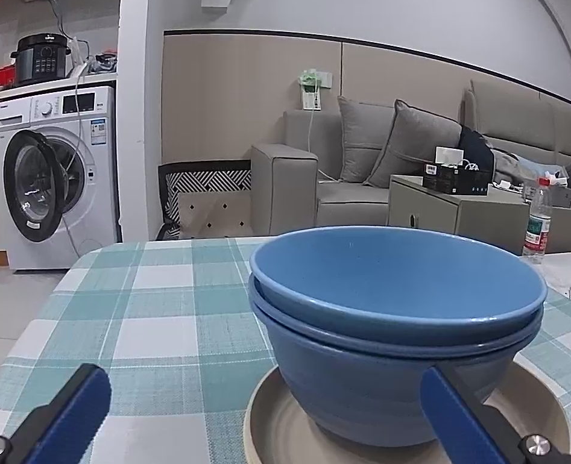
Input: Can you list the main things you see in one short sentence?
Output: I see stacked blue bowls on a beige plate, a checked tablecloth, a washing machine, a grey sofa with cushions, a cabinet and a plastic bottle.
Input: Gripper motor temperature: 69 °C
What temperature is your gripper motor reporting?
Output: 69 °C
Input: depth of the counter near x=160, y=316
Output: Looks like 1.2 ft.
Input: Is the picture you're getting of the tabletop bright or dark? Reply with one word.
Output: Bright
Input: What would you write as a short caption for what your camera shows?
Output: Nested bowls sit on a plate on a checked tablecloth, with a living area behind them.
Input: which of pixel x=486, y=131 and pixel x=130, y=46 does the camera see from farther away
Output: The more distant is pixel x=486, y=131.
